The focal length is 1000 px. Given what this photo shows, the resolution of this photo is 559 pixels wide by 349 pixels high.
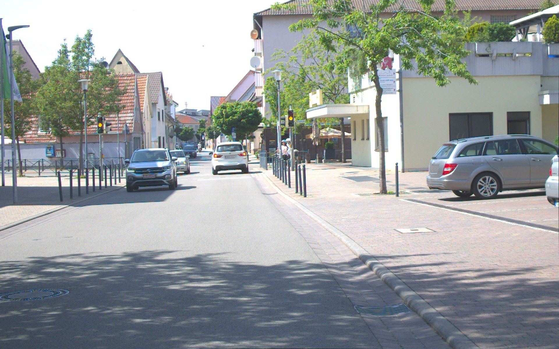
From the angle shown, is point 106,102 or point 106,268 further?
point 106,102

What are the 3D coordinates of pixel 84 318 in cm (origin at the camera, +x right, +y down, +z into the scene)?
(-164, 125, 848)

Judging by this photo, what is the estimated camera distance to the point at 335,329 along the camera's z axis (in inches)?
319

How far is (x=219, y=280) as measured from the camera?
10693 millimetres

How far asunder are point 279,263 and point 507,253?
9.14 ft

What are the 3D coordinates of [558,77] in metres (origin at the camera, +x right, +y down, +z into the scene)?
(12.10, -4.00, 43.02)

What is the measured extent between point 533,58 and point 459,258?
103 feet

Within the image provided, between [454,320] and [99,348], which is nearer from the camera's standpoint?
[99,348]

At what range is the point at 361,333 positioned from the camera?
7.94 m

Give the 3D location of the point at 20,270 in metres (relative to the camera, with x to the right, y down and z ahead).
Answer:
(-3.07, 1.18, 11.90)

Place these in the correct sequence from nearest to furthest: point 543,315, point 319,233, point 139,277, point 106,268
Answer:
point 543,315 → point 139,277 → point 106,268 → point 319,233

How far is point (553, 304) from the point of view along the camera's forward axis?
8.72m

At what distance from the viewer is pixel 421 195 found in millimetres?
25341

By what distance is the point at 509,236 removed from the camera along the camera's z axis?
46.3 feet

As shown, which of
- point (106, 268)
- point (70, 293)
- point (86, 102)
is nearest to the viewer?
point (70, 293)

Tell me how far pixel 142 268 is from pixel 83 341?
13.7 feet

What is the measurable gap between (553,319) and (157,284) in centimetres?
424

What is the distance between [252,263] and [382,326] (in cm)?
404

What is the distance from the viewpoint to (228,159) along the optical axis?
49.3 meters

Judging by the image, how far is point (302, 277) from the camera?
11.0 m

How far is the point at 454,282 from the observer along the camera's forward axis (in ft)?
33.5

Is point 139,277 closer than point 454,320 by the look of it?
No

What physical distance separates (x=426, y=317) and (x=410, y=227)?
7100 mm
